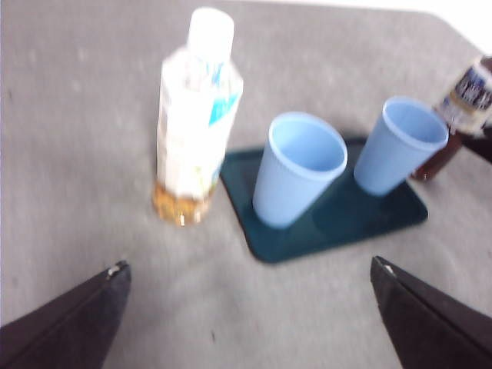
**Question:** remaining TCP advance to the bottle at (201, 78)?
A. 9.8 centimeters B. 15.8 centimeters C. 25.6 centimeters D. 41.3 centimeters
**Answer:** B. 15.8 centimeters

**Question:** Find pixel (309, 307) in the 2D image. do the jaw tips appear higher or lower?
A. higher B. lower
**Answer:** A. higher

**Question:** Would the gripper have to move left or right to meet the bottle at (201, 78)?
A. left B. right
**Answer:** A. left

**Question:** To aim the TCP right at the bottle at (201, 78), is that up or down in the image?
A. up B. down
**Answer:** A. up

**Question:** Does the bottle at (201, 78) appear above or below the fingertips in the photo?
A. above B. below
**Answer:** A. above

